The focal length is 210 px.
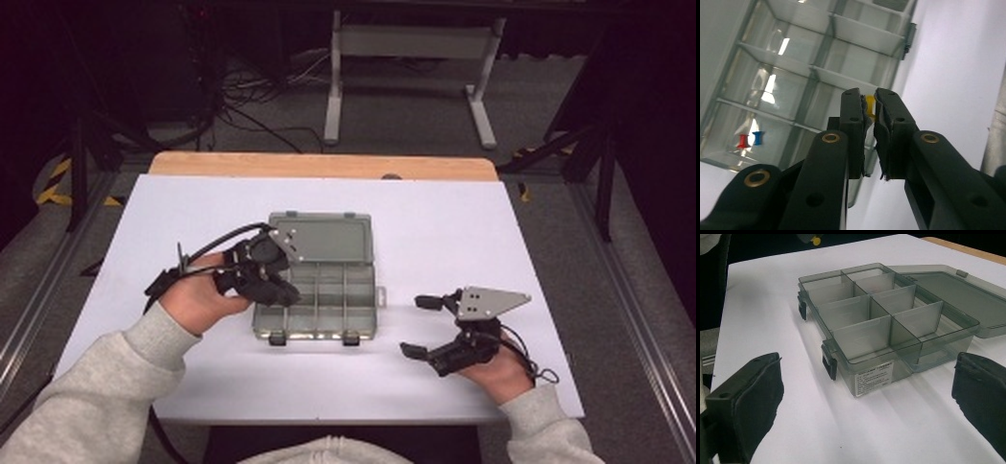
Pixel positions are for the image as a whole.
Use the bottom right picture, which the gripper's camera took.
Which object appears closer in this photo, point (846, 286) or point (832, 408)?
point (832, 408)

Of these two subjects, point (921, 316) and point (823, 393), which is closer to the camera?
point (823, 393)

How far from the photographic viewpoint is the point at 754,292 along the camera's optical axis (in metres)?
0.357

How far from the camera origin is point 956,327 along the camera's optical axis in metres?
0.215

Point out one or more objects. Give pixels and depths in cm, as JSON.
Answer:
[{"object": "box", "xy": [876, 320], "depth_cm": 19.9}]

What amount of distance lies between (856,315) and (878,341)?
47 mm

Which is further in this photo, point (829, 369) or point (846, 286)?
point (846, 286)

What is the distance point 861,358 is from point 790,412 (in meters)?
0.088

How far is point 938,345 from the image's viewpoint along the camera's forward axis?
0.585 feet

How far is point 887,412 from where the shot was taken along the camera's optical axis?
0.559 ft

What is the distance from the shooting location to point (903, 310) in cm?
26.8

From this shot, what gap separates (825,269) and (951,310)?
0.288 m

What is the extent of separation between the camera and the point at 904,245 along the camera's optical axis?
1.722 feet

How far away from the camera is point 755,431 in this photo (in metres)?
0.068

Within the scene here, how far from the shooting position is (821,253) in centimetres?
50.8

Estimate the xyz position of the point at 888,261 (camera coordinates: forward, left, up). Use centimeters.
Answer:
(44.1, -7.6, 18.6)

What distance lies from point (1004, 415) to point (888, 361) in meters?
0.099

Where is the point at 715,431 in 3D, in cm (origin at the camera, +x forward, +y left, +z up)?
(5.8, 3.9, -2.4)
